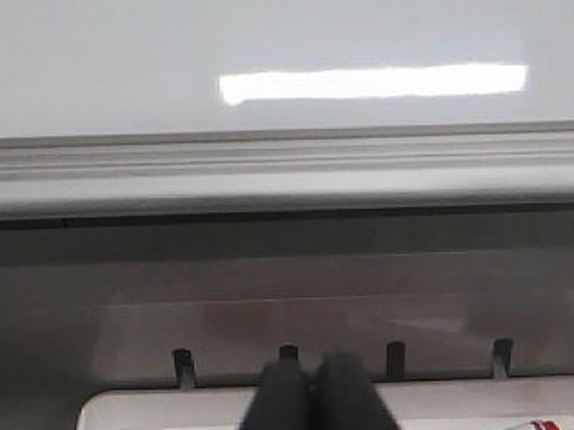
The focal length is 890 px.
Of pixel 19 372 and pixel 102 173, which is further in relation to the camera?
pixel 19 372

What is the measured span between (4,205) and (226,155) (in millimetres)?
58

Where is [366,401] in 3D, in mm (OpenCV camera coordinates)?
(9, 21, 99)

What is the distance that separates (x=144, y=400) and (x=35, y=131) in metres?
0.15

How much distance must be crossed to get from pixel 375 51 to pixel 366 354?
0.15 meters

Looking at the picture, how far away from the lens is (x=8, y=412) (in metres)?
0.36

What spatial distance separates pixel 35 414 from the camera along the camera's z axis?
0.36 metres

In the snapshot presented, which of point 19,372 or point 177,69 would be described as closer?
point 177,69

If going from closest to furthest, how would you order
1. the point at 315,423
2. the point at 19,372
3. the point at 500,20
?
1. the point at 315,423
2. the point at 500,20
3. the point at 19,372

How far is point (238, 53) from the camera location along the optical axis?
0.23m

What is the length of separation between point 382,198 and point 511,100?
4.2 centimetres

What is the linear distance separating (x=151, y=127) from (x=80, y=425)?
14.9 cm

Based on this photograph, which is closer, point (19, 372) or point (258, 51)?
point (258, 51)

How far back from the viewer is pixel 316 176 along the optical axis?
8.98 inches

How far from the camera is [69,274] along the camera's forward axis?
0.30 metres

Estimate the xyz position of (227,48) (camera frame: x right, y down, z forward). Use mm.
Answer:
(-15, -43, 228)

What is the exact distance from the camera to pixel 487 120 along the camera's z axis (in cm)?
22.6

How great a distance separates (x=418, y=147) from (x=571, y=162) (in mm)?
39

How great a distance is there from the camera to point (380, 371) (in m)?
0.34

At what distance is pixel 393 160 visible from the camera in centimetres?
22.8

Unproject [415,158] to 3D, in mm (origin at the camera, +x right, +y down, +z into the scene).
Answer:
(33, -15, 228)

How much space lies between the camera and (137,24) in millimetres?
229

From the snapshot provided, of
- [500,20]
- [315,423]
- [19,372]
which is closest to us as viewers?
[315,423]
